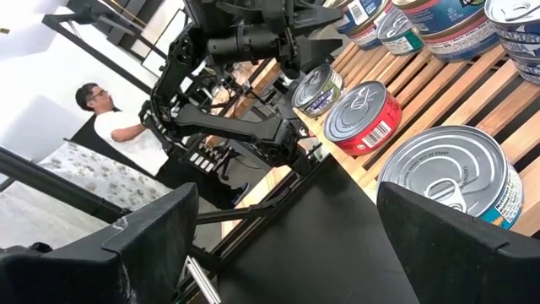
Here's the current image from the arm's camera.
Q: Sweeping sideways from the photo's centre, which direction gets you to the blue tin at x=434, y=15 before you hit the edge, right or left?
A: right
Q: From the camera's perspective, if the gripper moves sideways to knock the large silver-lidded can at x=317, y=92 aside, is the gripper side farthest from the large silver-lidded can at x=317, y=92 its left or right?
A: left
